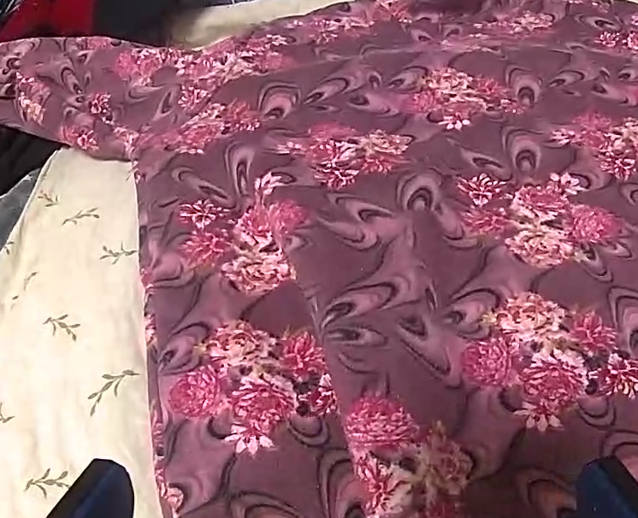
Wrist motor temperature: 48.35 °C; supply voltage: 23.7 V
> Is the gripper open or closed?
It is open.
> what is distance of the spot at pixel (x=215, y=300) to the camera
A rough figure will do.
The distance between the lens and the spot at pixel (x=215, y=300) is 0.21 m.
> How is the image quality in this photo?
The photo is fairly well lit but a little soft, with some fine detail smeared.
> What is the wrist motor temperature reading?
48.35 °C
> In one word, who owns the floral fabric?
Unknown
